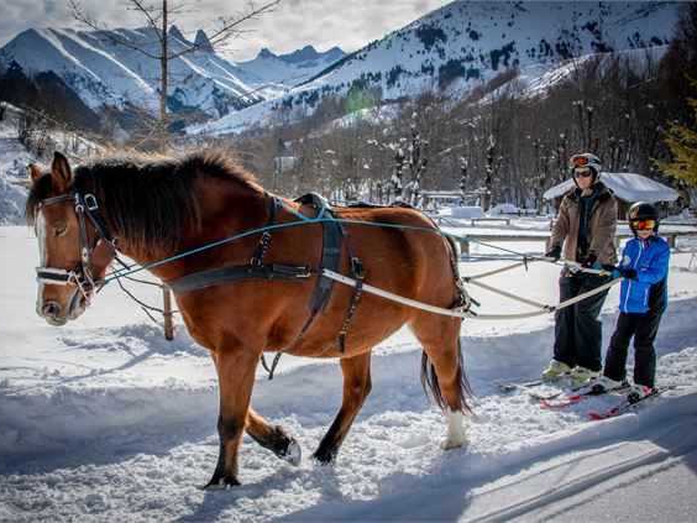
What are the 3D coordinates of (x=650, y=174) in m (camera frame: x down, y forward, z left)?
(-7.04, 38.66, -24.56)

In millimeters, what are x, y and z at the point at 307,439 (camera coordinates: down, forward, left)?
(1427, 3754, 334)

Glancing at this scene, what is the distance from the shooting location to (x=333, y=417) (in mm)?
4213

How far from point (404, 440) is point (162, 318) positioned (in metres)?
4.11

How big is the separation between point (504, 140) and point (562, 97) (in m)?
6.46

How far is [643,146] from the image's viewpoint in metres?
39.2

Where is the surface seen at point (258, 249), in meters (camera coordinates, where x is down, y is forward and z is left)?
(-0.07, 2.73, 0.52)

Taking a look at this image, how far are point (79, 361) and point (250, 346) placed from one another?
2.90m

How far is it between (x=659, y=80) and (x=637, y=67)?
7800 mm

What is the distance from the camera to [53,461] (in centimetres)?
320

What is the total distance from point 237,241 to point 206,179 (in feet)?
1.45

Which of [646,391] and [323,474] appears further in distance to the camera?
[646,391]

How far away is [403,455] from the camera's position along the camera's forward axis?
11.2 feet

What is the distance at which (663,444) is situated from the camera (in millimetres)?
3222

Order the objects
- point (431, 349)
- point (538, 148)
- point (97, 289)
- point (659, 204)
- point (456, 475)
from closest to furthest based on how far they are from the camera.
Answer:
1. point (97, 289)
2. point (456, 475)
3. point (431, 349)
4. point (659, 204)
5. point (538, 148)

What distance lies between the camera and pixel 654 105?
124 ft

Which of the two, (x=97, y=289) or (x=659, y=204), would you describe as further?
(x=659, y=204)

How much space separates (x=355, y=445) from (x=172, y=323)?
9.94 feet

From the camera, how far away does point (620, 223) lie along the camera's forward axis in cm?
2571

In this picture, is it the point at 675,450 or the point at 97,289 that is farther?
the point at 675,450

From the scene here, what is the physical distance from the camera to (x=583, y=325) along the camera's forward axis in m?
4.83

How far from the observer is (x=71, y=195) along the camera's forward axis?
2459 mm

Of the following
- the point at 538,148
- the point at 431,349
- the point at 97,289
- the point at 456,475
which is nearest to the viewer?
the point at 97,289
